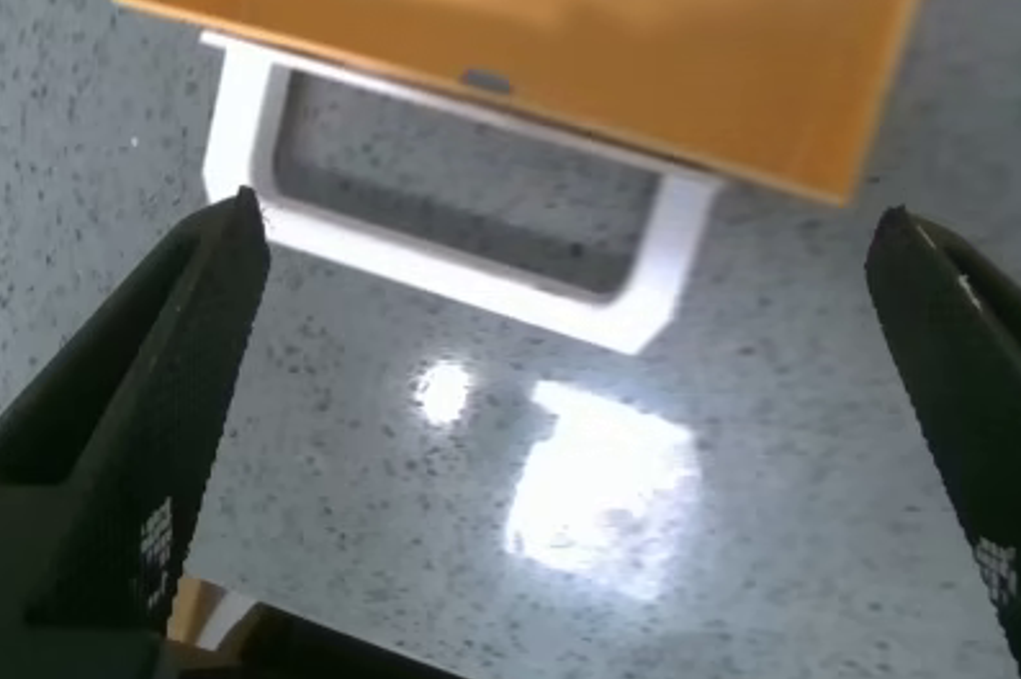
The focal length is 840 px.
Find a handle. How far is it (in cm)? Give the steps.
Pixel: (615, 320)
Edge pixels: (212, 122), (688, 270)
Size in the image = √((688 - 212)² + (270 - 122)²) = 498 px
Physical size ≈ 14.6 cm
Distance = focal length × physical size / size in the image = 840 × 14.6 / 498 = 24.6 cm
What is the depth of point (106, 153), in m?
0.291
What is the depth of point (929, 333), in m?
0.107
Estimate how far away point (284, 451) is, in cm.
29.4
